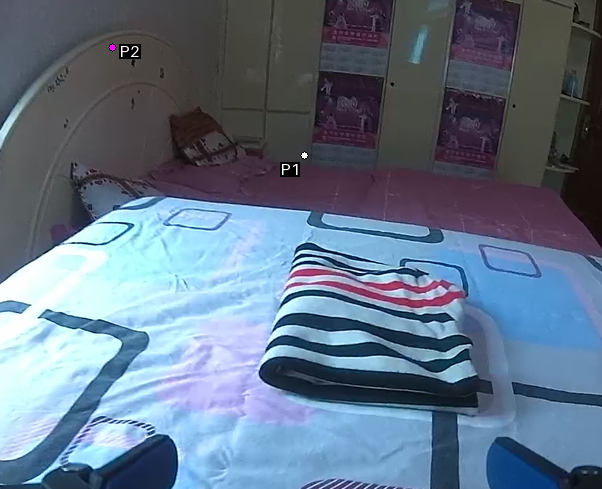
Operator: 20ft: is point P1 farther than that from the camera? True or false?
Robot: False.
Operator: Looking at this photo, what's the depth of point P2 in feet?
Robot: 4.9ft.
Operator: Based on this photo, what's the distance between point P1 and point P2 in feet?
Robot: 5.3ft.
